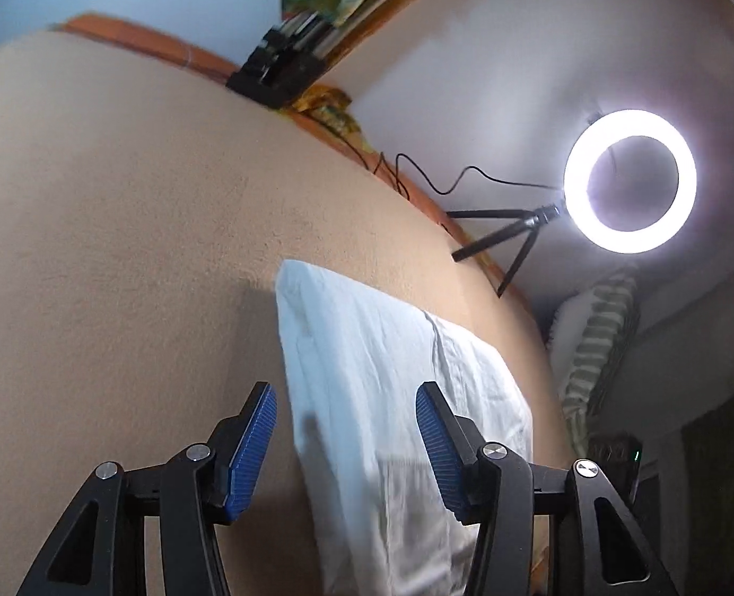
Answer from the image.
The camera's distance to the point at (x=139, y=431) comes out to 11.0 centimeters.
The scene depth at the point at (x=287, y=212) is 25.0 centimeters.
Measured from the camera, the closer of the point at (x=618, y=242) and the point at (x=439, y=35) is the point at (x=439, y=35).
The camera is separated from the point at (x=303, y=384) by 16.4 centimeters.
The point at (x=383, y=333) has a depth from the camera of 19.7 centimeters.
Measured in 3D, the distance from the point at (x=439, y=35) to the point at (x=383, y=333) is 38.7 centimeters.
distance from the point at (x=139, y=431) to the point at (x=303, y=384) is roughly 8.7 centimeters
